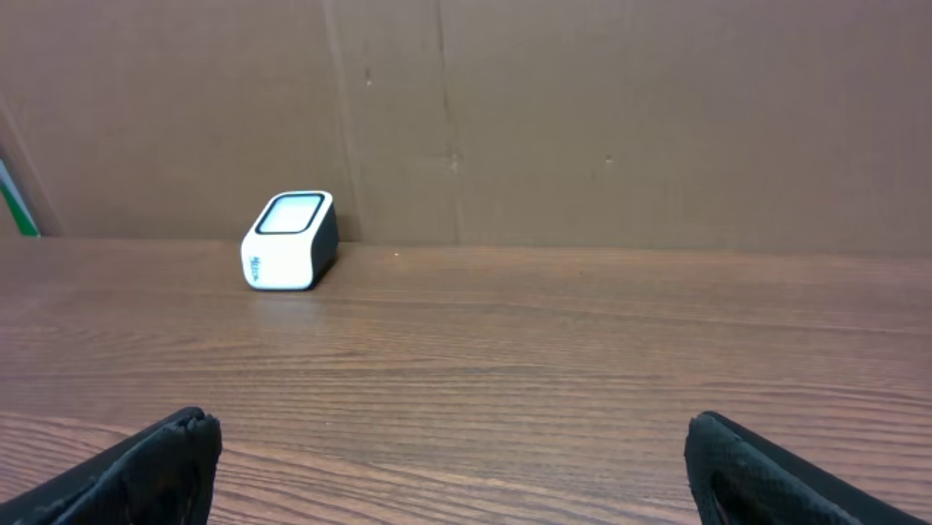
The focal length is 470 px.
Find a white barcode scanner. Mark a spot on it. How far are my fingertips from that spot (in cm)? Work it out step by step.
Where the fingertips would meet: pixel (460, 434), depth ~ 9.5 cm
White barcode scanner: pixel (289, 242), depth ~ 54.9 cm
Ahead = object depth - fingertip depth = 54.9 - 9.5 = 45.4 cm
Right of the fingertips ~ -20.1 cm
Down from the fingertips ~ -5.5 cm
Straight-line distance = sqrt(ahead**2 + right**2 + down**2) = sqrt(45.4**2 + (-20.1)**2 + (-5.5)**2) = 50.0 cm
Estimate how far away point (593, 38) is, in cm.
51.4
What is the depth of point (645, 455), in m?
0.31
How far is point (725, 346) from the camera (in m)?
0.41
